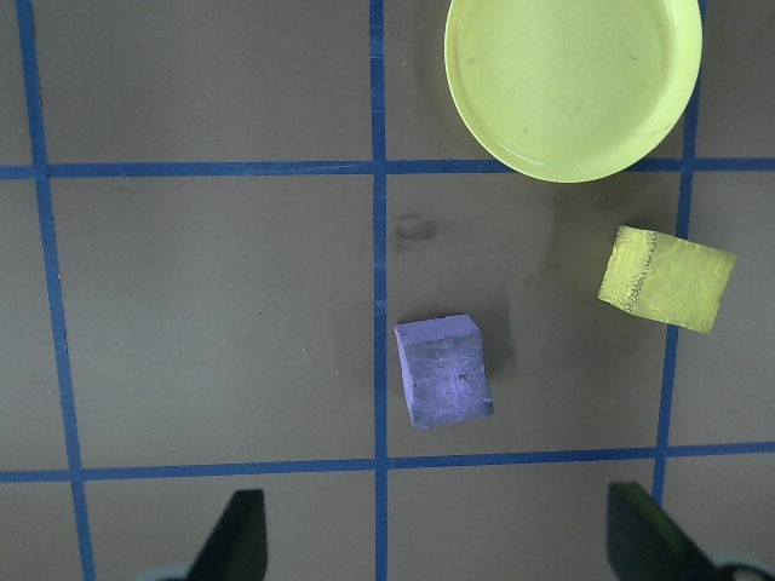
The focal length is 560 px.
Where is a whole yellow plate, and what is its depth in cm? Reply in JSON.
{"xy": [573, 81], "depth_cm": 40.7}
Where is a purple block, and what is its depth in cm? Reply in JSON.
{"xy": [442, 370], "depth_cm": 38.4}
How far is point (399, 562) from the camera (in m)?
0.476
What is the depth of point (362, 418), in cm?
44.9
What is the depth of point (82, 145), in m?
0.396
